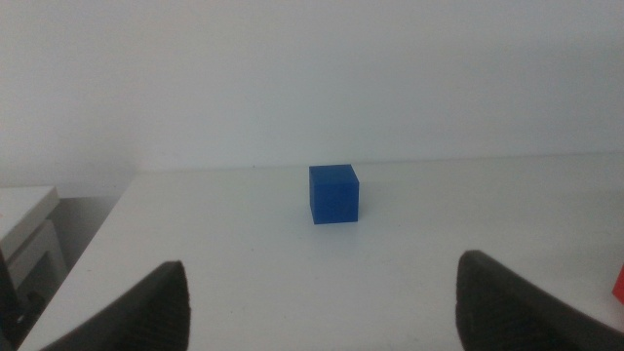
> Ignore everything else; how wide is the blue cube, in centimetres?
5.3 centimetres
> Camera-to-blue cube range, in centimetres?
48.1 centimetres
